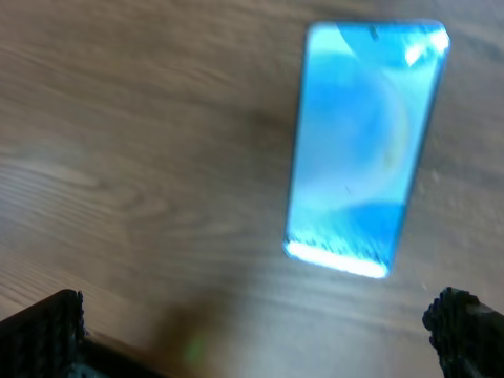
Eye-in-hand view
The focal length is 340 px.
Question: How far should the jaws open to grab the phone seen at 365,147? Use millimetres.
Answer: 77 mm

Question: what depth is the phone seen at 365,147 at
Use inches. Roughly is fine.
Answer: 8 in

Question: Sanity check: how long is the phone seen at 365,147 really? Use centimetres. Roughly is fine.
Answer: 16 cm

